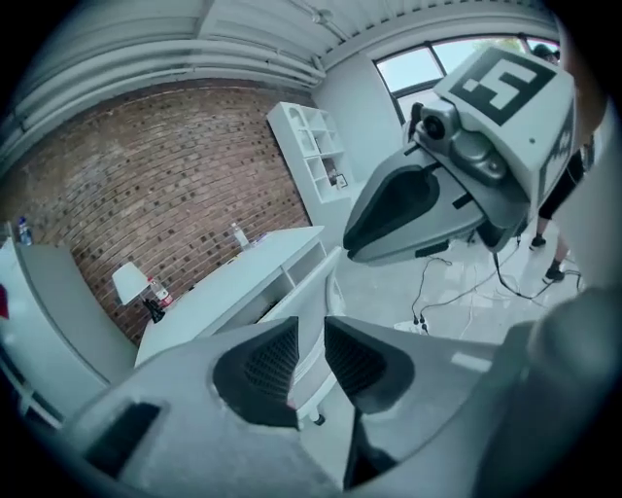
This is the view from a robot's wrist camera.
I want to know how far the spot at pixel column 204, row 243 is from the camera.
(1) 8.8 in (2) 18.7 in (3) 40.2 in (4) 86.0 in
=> 3
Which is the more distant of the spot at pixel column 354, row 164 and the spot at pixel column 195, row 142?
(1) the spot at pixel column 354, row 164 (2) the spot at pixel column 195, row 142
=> 1
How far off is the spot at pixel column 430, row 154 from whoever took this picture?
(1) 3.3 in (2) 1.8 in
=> 1
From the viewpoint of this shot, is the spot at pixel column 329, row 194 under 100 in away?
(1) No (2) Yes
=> 2
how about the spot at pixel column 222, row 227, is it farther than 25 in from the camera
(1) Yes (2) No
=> 1
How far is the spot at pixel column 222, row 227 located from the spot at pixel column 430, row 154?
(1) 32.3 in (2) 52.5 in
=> 2
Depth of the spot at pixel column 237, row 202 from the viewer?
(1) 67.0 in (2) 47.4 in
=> 2
